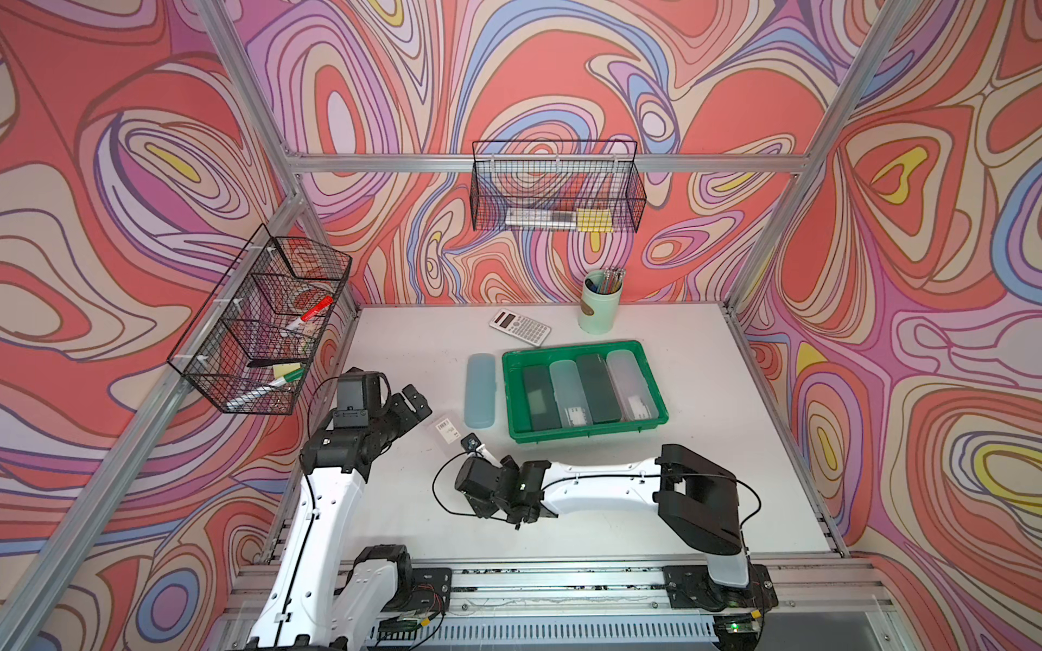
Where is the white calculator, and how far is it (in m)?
(531, 331), 1.150 m
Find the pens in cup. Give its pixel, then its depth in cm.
(612, 278), 106.2 cm
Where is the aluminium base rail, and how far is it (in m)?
(581, 609), 0.737 m
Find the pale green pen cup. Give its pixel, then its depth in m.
(598, 313), 1.099 m
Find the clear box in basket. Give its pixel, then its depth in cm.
(557, 218), 83.7 cm
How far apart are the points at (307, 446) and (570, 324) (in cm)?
81.6
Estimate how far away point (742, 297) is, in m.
1.22
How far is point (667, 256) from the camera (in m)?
1.15
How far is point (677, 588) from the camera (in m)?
0.75
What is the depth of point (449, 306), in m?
1.26
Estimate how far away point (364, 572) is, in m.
0.61
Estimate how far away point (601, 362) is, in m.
1.03
